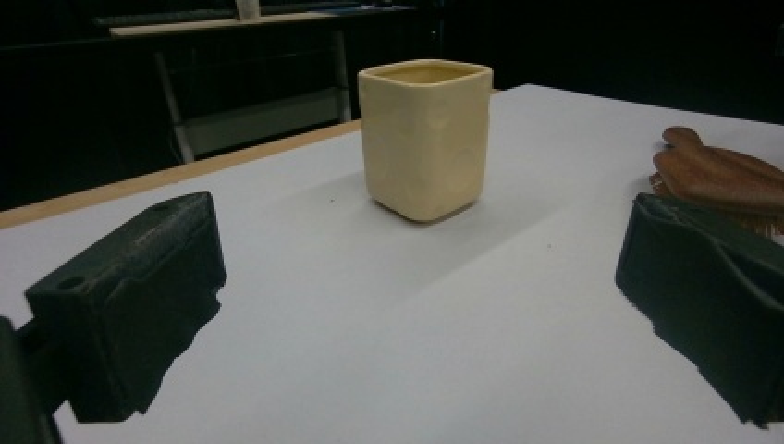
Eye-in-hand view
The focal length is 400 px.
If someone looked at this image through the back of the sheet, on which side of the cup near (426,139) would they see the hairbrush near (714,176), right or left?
left
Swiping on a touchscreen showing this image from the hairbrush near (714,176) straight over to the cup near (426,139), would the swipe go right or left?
left
